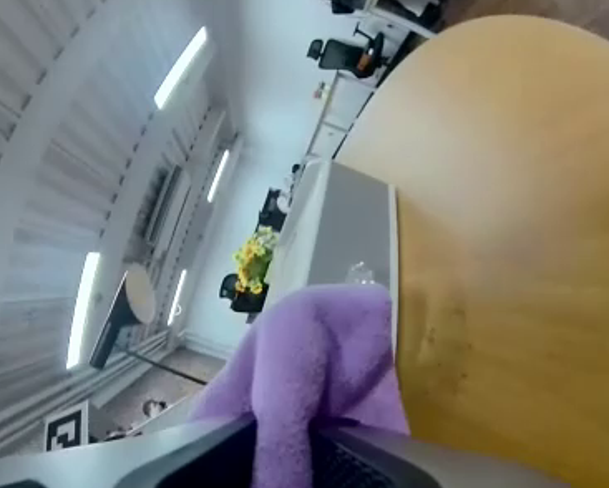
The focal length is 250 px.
**How much distance separates the camera from the cloth at (312, 352)? (in feet)**
0.3 feet.

**What's the z-distance of pixel (130, 140) from the camera? (in feet)**
9.1 feet.

**Depth estimate for pixel (199, 108), please. (in feet)**
14.2 feet.

**How far away does pixel (85, 168) sit from the point where this was shot? (in feet)**
7.0 feet.

**Can you tell if pixel (455, 138) is more than 0.4 feet away from the camera?**
Yes.

**Which one's nearer, pixel (171, 209) or pixel (354, 221)?**
Pixel (354, 221).

**From where this photo was taken, how far away is pixel (370, 123)? (in feet)**
1.5 feet.

